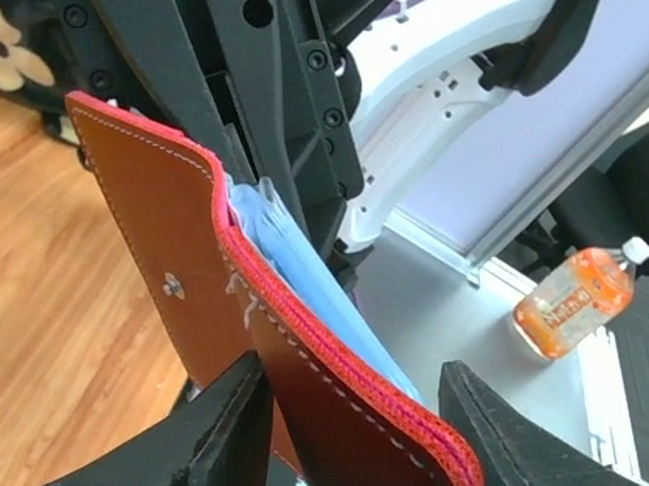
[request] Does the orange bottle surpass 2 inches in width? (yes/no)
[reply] Yes
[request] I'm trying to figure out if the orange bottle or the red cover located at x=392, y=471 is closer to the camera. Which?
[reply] The red cover
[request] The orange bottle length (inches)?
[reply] 8.0 inches
